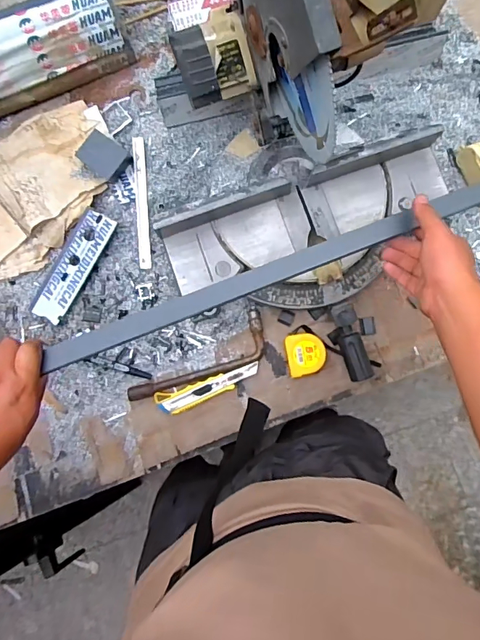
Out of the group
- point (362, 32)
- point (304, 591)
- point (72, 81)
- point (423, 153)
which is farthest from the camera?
point (72, 81)

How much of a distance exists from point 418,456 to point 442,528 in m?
0.226

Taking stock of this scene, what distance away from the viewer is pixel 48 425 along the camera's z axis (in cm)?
80.2

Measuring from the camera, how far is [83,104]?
79.5 centimetres

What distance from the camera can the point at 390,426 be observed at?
1493 millimetres

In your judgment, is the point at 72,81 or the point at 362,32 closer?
the point at 362,32

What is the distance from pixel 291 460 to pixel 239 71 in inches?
23.39

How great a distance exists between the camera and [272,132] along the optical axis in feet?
2.155

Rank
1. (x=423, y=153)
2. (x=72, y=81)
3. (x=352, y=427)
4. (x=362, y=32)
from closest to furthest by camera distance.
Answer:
(x=362, y=32) < (x=423, y=153) < (x=72, y=81) < (x=352, y=427)

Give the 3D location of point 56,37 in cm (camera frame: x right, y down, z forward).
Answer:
(-30.8, -47.3, 71.2)

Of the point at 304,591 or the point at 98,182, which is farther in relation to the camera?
the point at 98,182

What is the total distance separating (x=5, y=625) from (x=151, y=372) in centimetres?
123.3

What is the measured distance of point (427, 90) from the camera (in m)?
0.766

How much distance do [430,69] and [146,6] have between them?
546 mm

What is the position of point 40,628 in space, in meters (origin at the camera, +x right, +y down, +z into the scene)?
(-0.608, 0.933, 1.500)

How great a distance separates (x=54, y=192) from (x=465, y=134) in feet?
2.482

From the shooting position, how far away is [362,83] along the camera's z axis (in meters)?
0.760

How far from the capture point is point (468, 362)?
42.6 centimetres

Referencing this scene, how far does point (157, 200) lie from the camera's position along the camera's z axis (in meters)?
0.790

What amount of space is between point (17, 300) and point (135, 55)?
0.502 m

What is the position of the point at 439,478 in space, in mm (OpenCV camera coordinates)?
(648, 509, 1477)

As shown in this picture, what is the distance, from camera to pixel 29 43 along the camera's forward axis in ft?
2.332

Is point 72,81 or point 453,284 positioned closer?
point 453,284
